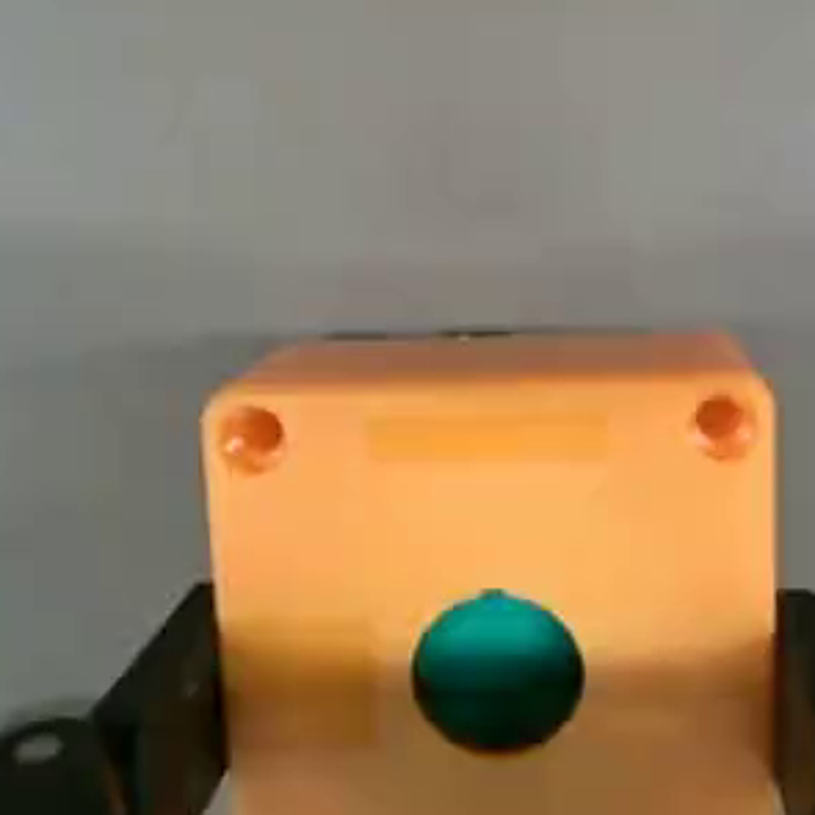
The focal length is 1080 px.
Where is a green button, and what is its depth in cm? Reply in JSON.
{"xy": [495, 669], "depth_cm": 14.0}
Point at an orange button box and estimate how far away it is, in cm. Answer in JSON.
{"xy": [490, 504], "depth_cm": 13.7}
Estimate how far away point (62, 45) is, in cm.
20.2
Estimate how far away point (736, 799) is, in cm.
14.2
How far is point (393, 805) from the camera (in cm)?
14.1
